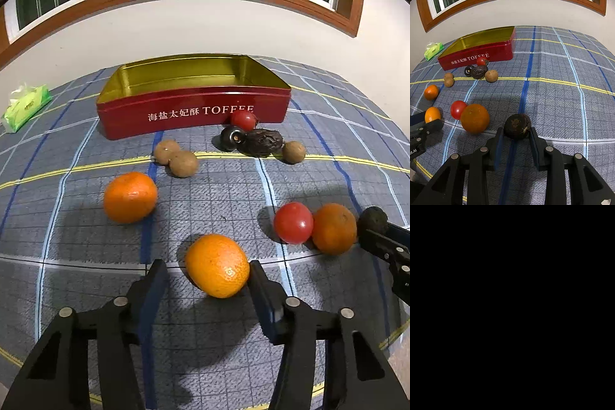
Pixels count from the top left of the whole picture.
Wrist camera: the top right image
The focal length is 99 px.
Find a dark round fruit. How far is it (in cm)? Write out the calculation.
Position in the image: (517, 126)
Edge pixels: (512, 139), (522, 113)
Span in pixels = sqrt((522 - 512)^2 + (139 - 113)^2) = 28 px
Actual span: about 3.4 cm
Depth = focal length * actual span / span in pixels = 99 * 3.4 / 28 = 12.0 cm
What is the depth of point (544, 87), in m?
0.169
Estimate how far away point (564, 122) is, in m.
0.132
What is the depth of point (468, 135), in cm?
13.3
